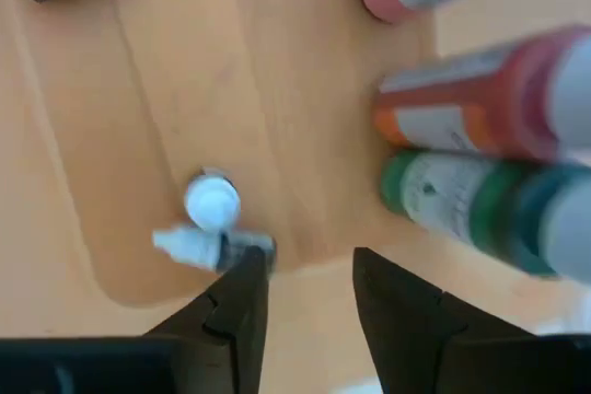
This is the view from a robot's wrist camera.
Q: Before grasping the red-bodied bottle at pixel (522,100), what lateral and vertical alignment move is needed?
A: 0.051 metres to the right / 0.048 metres up
